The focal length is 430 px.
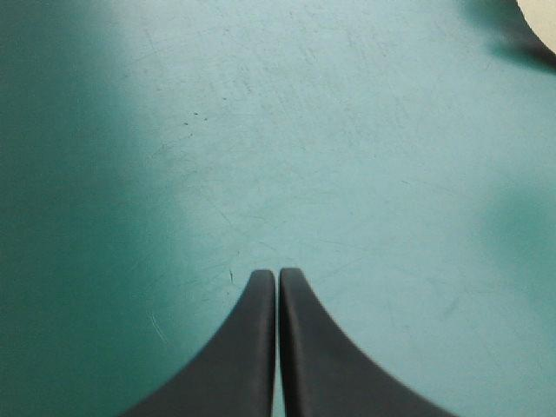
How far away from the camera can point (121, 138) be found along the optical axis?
348 mm

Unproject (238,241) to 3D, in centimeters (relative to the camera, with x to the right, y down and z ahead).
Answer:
(-2.5, 3.8, 29.9)

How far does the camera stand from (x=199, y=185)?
324 mm

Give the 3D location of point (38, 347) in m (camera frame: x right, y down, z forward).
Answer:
(-0.139, 0.095, 0.256)

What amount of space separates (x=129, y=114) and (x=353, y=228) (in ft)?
0.682

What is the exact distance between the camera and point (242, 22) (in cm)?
43.9

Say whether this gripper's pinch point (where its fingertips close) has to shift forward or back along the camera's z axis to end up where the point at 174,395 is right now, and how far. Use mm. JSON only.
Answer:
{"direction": "back", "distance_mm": 57}

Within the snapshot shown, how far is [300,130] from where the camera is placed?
1.173ft

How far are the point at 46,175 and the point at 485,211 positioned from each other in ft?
1.073

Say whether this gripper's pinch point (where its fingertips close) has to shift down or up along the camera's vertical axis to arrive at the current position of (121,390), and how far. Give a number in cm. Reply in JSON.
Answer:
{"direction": "down", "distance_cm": 8.3}

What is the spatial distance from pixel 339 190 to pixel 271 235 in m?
0.065

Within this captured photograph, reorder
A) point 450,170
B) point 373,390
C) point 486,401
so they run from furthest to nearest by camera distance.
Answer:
point 450,170 → point 486,401 → point 373,390

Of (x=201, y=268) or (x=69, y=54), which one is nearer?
(x=201, y=268)

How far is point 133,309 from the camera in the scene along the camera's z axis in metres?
0.270

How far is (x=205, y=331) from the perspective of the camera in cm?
26.4

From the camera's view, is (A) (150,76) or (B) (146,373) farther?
(A) (150,76)

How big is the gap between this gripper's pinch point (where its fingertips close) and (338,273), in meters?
0.175

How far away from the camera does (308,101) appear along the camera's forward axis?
378mm

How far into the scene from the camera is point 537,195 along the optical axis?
32.8cm

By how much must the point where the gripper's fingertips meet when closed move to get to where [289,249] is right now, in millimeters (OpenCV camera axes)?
(9, 12, 176)

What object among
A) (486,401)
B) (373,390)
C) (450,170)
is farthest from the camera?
(450,170)

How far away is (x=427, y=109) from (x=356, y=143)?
0.077 meters

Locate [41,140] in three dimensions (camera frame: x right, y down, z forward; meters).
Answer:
(-0.185, -0.037, 0.344)

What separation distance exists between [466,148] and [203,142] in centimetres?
21.4

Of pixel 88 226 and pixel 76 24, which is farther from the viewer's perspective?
pixel 76 24

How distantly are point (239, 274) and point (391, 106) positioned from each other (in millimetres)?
202

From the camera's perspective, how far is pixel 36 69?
1.279 ft
